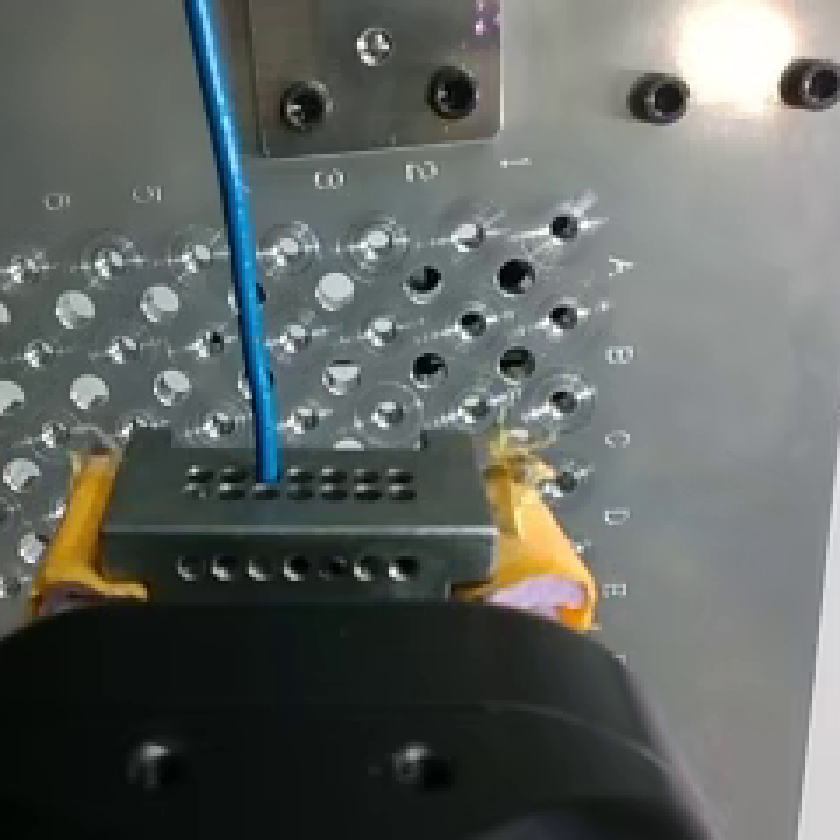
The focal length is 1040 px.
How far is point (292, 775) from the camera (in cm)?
6.9
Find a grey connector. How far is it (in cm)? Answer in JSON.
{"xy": [292, 526], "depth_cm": 11.2}
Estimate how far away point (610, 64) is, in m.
0.216
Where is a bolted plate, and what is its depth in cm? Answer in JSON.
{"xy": [372, 68], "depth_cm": 21.5}
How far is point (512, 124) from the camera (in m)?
0.221
